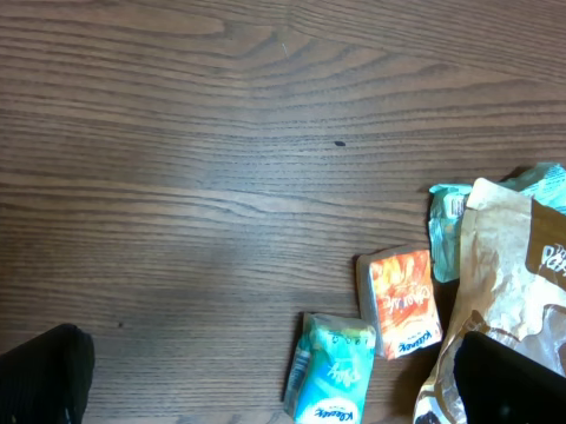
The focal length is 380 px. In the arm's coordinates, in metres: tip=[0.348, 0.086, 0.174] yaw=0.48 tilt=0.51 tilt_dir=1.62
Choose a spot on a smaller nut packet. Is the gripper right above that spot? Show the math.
Smaller nut packet: pixel (394, 282)
Going straight down, the gripper lands at: (211, 261)
Offset right in the picture ≈ 0.129 m
Offset up in the picture ≈ -0.014 m
Picture right, in the arm's axes = (cos(yaw), sin(yaw)) = (cos(0.48), sin(0.48)) = (0.887, 0.462)
Picture up, in the arm's axes = (-sin(yaw), cos(yaw)) = (-0.462, 0.887)
Move = offset right × picture right + offset up × picture up = 0.129 × (0.887, 0.462) + (-0.014) × (-0.462, 0.887) = (0.121, 0.047) m
New position = tip + move = (0.348, 0.086) + (0.121, 0.047) = (0.469, 0.133) m
Length of the move = √(0.121² + 0.047²) = 0.130 m
Lined up (within 0.02 m)? 0.130 ≥ 0.02, so no
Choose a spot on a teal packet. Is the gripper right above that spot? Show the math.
Teal packet: pixel (334, 357)
Going straight down, the gripper lands at: (211, 261)
Offset right in the picture ≈ 0.080 m
Offset up in the picture ≈ -0.063 m
Picture right, in the arm's axes = (cos(yaw), sin(yaw)) = (cos(0.48), sin(0.48)) = (0.887, 0.462)
Picture up, in the arm's axes = (-sin(yaw), cos(yaw)) = (-0.462, 0.887)
Move = offset right × picture right + offset up × picture up = 0.080 × (0.887, 0.462) + (-0.063) × (-0.462, 0.887) = (0.100, -0.019) m
New position = tip + move = (0.348, 0.086) + (0.100, -0.019) = (0.448, 0.067) m
Length of the move = √(0.100² + (-0.019)²) = 0.102 m
Lined up (within 0.02 m)? 0.102 ≥ 0.02, so no
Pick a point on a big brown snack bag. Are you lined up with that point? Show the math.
Big brown snack bag: pixel (554, 284)
Going straight down, the gripper lands at: (211, 261)
Offset right in the picture ≈ 0.225 m
Offset up in the picture ≈ -0.012 m
Picture right, in the arm's axes = (cos(yaw), sin(yaw)) = (cos(0.48), sin(0.48)) = (0.887, 0.462)
Picture up, in the arm's axes = (-sin(yaw), cos(yaw)) = (-0.462, 0.887)
Move = offset right × picture right + offset up × picture up = 0.225 × (0.887, 0.462) + (-0.012) × (-0.462, 0.887) = (0.205, 0.093) m
New position = tip + move = (0.348, 0.086) + (0.205, 0.093) = (0.553, 0.179) m
Length of the move = √(0.205² + 0.093²) = 0.225 m
Lined up (within 0.02 m)? 0.225 ≥ 0.02, so no
